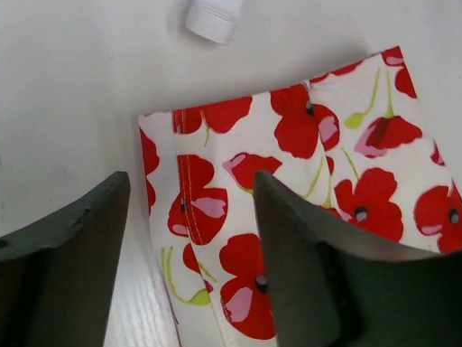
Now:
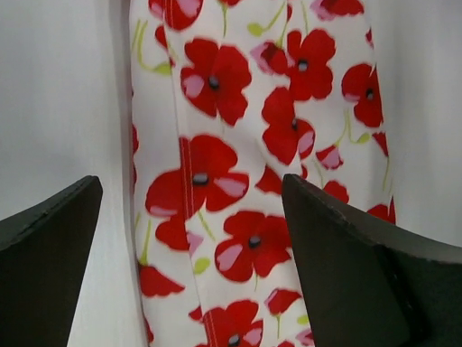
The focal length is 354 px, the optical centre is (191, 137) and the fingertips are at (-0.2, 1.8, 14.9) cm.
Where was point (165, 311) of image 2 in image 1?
out of view
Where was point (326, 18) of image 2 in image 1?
[376, 155]
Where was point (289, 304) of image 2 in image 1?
out of view
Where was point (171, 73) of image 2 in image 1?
[210, 300]
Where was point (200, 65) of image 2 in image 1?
[242, 270]
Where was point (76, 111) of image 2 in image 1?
out of view
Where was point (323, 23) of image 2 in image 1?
[374, 160]
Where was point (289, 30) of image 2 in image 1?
[335, 183]
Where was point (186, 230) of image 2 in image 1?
out of view
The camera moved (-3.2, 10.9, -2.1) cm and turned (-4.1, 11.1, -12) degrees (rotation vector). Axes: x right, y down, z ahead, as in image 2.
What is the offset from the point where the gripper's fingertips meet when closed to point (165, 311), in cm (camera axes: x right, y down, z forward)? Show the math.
Match in image 1: out of view, so can't triangulate
Depth ≈ 23.1 cm
Right of the camera = (x - centre x) · depth / focal length = (165 - 191) · 23.1 / 354 = -1.7 cm
Down from the camera = (y - centre y) · depth / focal length = (311 - 137) · 23.1 / 354 = 11.4 cm
Offset = (right, down, depth) - fingertips = (-1.7, 11.4, 23.1) - (-0.2, 1.8, 14.9) = (-1.5, 9.6, 8.2) cm
Would closing now pinch that exact spot? no
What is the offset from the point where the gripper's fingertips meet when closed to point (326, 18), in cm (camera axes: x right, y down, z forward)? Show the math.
Match in image 1: (376, 155)
Lens distortion: small
Corrected for the turn = (376, 155) rotated by (4.1, -11.1, 12) degrees = (291, 158)
Disparity in y = 158 - 18 = 140 px
Pixels from centre = 158 - 137 = 21 px
Depth = (focal length · move down - pixels from centre · move ahead) / disparity = (354 · 10.9 - 21 · (-2.1)) / 140 = (3858.6 - (-44.1)) / 140 = 3902.7 / 140 = 27.9 cm
Right of the camera = (x - centre x) · depth / focal length = (326 - 191) · 27.9 / 354 = 10.6 cm
Down from the camera = (y - centre y) · depth / focal length = (18 - 137) · 27.9 / 354 = -9.4 cm
Offset = (right, down, depth) - fingertips = (10.6, -9.4, 27.9) - (-0.2, 1.8, 14.9) = (10.8, -11.2, 13.0) cm
Would closing now pinch that exact spot? no
